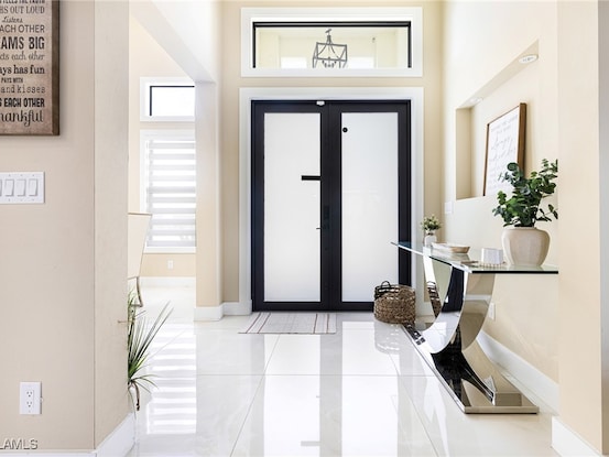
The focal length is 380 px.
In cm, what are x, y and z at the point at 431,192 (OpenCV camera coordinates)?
(143, -41, 428)

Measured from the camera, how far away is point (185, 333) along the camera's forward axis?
145 inches

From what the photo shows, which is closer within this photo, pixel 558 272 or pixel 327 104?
pixel 558 272

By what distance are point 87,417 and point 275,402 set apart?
3.25 feet

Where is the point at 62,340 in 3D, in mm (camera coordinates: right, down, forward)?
(-956, 444, 1546)

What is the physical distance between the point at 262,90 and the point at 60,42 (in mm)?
2964

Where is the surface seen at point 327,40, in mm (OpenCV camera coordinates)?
(275, -2206, 4482)

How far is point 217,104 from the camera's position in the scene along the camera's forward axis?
4184 mm

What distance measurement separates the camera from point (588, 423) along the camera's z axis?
4.86 feet

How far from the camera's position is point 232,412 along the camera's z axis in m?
2.10

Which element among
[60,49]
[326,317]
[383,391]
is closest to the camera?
[60,49]

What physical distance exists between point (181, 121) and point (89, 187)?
4.95m

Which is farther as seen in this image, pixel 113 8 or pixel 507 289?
pixel 507 289

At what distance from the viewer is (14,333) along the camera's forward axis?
1.55m

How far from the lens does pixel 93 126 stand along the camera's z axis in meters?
1.57

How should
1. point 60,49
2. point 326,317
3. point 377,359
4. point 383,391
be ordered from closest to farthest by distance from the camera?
point 60,49 → point 383,391 → point 377,359 → point 326,317

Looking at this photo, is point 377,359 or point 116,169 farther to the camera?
point 377,359

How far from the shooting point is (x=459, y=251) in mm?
2564

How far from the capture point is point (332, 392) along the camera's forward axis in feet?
7.61

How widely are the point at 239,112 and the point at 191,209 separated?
7.74 feet

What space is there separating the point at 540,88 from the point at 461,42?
1.60m

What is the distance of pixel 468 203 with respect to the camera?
3366mm

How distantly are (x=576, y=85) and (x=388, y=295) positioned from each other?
276 centimetres
